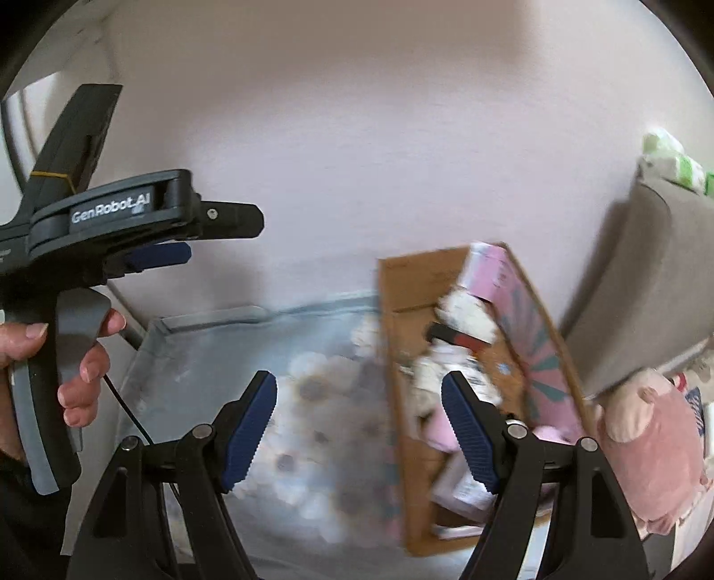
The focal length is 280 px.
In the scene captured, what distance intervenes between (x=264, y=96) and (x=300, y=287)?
27.1 centimetres

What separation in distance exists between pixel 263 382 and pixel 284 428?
26.6cm

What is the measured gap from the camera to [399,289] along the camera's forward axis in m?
0.374

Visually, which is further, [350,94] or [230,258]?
[230,258]

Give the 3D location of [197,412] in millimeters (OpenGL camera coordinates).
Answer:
(-253, -176, -351)

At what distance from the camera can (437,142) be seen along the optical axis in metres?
0.253

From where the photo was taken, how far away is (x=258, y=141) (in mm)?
254

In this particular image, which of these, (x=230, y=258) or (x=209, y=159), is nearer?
(x=209, y=159)

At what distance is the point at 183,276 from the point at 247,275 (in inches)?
4.93

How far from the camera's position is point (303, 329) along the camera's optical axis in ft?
1.381

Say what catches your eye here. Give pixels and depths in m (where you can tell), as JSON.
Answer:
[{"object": "pink plush pig", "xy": [652, 451]}, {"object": "grey cushion", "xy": [647, 286]}, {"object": "box", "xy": [415, 290], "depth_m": 0.379}]

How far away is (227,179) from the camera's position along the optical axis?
284 mm

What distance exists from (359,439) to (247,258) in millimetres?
285

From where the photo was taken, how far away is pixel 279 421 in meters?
0.328

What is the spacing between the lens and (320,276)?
15.40 inches

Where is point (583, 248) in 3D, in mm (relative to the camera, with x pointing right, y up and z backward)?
(374, 87, -337)

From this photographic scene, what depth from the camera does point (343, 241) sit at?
1.147 ft

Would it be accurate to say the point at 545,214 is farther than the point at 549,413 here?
Yes
